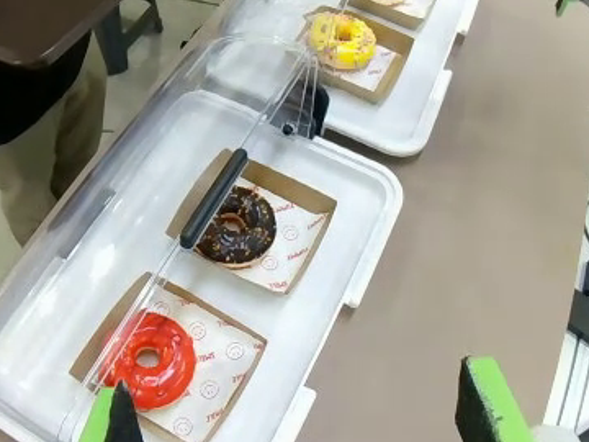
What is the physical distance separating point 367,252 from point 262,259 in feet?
0.42

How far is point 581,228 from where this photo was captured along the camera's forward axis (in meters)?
0.82

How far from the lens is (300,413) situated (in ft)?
1.86

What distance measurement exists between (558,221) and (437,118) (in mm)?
237

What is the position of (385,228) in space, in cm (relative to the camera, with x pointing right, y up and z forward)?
(11.1, -0.9, 71.7)

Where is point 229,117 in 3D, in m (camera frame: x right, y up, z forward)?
(-0.083, 0.135, 0.758)

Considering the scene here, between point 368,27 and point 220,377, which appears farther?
point 368,27

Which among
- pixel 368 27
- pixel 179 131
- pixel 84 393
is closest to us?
pixel 84 393

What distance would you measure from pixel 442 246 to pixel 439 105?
243 millimetres

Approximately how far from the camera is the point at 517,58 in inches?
40.26

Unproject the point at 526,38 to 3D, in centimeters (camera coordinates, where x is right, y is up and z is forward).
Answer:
(45.8, 35.1, 106.7)

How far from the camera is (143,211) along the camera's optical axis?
0.66 m

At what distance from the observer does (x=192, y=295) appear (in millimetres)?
594

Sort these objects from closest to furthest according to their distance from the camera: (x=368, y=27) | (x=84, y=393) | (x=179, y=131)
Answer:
(x=84, y=393) < (x=179, y=131) < (x=368, y=27)

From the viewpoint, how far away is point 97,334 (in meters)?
0.56

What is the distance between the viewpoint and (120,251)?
0.62m

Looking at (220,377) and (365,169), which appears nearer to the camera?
(220,377)

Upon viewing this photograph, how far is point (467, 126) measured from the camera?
2.878 feet

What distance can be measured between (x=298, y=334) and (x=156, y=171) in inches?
10.08

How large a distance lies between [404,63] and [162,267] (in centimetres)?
54.1

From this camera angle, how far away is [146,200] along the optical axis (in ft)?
2.18

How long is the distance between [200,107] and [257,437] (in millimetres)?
425

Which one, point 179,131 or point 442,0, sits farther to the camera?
point 442,0
